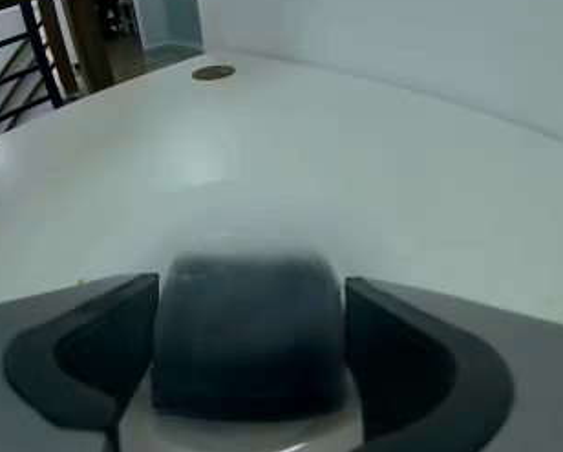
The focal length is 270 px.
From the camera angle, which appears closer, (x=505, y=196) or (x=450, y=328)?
(x=450, y=328)

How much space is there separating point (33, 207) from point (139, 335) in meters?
0.160

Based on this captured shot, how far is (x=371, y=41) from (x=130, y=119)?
287 mm

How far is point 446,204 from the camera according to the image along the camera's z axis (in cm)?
16.0

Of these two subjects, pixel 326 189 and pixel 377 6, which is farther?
pixel 377 6

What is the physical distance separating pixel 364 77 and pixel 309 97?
0.102m

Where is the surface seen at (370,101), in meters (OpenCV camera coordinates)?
(0.091, -0.119, 0.249)

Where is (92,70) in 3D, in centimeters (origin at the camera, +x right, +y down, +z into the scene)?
(-95.1, -72.4, 102.4)

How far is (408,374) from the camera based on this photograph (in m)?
0.067

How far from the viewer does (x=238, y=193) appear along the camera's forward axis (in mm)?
171

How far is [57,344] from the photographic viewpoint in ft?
0.159

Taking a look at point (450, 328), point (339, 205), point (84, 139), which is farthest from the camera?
point (84, 139)

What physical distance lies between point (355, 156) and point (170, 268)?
0.144 meters

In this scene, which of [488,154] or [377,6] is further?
[377,6]

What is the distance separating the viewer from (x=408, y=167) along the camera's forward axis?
184 mm

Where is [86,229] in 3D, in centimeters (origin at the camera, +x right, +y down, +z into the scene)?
(-12.0, 0.9, 15.2)

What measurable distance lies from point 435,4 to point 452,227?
224 mm

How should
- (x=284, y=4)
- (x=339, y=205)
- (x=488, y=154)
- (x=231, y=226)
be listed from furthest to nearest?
(x=284, y=4), (x=488, y=154), (x=339, y=205), (x=231, y=226)

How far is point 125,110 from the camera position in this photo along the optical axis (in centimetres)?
25.4

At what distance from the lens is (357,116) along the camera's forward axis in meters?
0.231

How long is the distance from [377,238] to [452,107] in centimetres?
19.7

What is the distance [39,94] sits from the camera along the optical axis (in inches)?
57.53

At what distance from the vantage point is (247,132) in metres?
0.218
